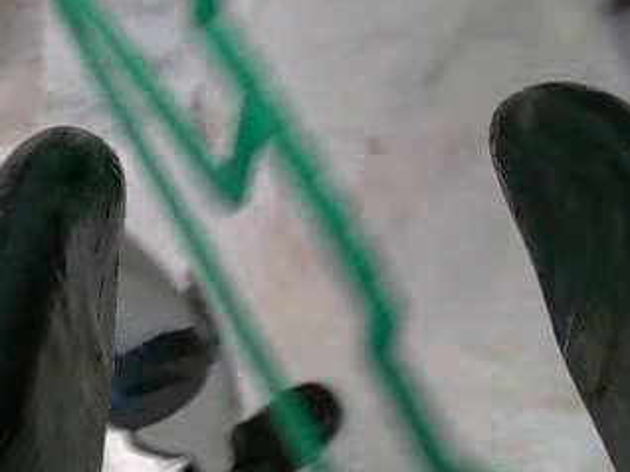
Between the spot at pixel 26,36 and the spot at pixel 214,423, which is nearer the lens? the spot at pixel 214,423
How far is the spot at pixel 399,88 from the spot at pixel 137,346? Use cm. Roughly 56.3 cm in a straight line.
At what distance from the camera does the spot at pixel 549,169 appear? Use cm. Its depth is about 8.9 cm.
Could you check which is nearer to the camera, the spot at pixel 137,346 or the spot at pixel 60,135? The spot at pixel 60,135, it seems.
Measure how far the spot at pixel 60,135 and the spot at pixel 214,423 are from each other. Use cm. approx 47.8 cm
